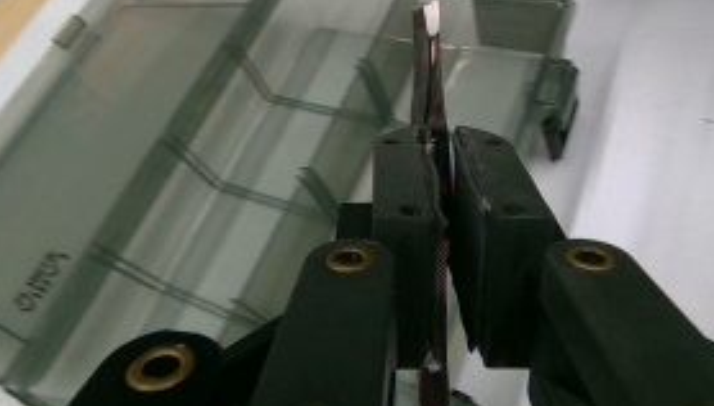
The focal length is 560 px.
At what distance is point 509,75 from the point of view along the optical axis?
9.02 inches

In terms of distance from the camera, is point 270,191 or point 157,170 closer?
point 157,170

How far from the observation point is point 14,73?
1.104ft

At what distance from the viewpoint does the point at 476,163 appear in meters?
0.091

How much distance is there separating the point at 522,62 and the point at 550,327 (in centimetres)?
17.8

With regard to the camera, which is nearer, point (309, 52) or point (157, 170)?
point (157, 170)

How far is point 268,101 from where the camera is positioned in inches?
10.33

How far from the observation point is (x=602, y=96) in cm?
21.3

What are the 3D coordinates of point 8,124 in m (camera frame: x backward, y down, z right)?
(-0.305, -0.042, -0.182)

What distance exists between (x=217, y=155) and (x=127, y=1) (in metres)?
0.143

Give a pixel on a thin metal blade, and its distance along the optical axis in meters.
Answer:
(430, 60), 0.107 meters

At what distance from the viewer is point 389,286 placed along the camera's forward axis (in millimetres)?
68

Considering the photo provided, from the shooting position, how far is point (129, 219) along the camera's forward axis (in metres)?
0.215

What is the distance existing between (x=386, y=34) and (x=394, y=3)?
0.042 feet

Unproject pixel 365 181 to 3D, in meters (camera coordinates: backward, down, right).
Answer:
(-0.225, -0.009, 0.004)

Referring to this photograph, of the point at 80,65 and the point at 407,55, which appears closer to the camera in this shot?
the point at 407,55

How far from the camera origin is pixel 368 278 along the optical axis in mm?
69

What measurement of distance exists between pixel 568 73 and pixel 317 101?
0.115 metres
